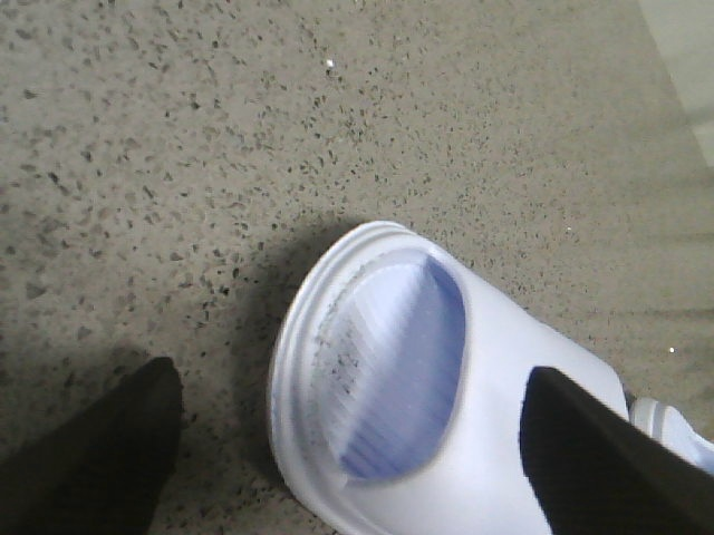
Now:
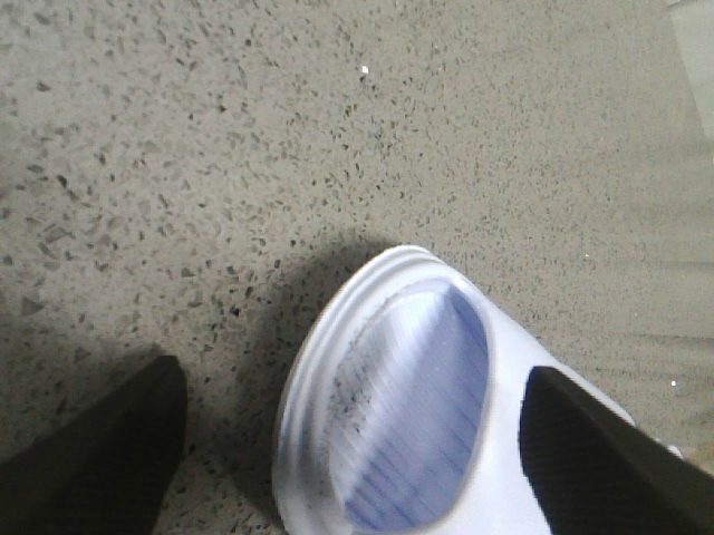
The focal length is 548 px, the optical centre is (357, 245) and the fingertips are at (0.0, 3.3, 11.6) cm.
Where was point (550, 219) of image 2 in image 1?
[528, 195]
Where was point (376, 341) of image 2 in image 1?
[358, 308]
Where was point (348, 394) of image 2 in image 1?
[335, 357]
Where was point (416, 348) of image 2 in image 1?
[399, 316]
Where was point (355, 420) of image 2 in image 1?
[344, 382]
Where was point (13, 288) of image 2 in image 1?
[17, 274]
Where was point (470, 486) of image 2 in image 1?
[453, 433]
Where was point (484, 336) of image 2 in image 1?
[462, 299]
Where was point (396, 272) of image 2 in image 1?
[370, 243]
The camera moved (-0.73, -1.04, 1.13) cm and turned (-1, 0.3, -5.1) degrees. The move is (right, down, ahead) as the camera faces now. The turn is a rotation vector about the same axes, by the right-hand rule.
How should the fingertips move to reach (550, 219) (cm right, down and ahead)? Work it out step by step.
In image 1: (528, 195)
Lens distortion: small
Without the rotation = (528, 195) rotated by (1, -0.3, 5.1) degrees = (529, 201)
Shift in x = 529 − 550 = -21 px
Pixels from centre = 529 − 357 = 172 px
Depth = (focal length × move right − pixels from centre × move ahead) ÷ shift = (548 × (-0.73) − 172 × 1.13) ÷ (-21) = (-400.04 − 194.36) ÷ (-21) = -594.4 ÷ (-21) = 28.3 cm
Right of the camera = (x − centre x) × depth ÷ focal length = (550 − 357) × 28.3 ÷ 548 = 10.0 cm
Down from the camera = (y − centre y) × depth ÷ focal length = (219 − 245) × 28.3 ÷ 548 = -1.3 cm
From the fingertips = (right, down, depth) − fingertips = (10.0, -1.3, 28.3) − (0.0, 3.3, 11.6) = (10.0, -4.6, 16.7) cm
Between the fingers? no
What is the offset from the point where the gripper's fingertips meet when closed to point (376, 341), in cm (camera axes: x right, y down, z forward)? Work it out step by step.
In image 1: (358, 308)
Lens distortion: small
Without the rotation = (358, 308) rotated by (1, -0.3, 5.1) degrees = (350, 298)
Shift in y = 298 − 341 = -43 px
Pixels from centre = 298 − 245 = 53 px
Depth = (focal length × move down − pixels from centre × move ahead) ÷ shift = (548 × (-1.04) − 53 × 1.13) ÷ (-43) = (-569.92 − 59.89) ÷ (-43) = -629.81 ÷ (-43) = 14.6 cm
Right of the camera = (x − centre x) × depth ÷ focal length = (376 − 357) × 14.6 ÷ 548 = 0.5 cm
Down from the camera = (y − centre y) × depth ÷ focal length = (341 − 245) × 14.6 ÷ 548 = 2.6 cm
From the fingertips = (right, down, depth) − fingertips = (0.5, 2.6, 14.6) − (0.0, 3.3, 11.6) = (0.5, -0.7, 3.0) cm
Between the fingers? no
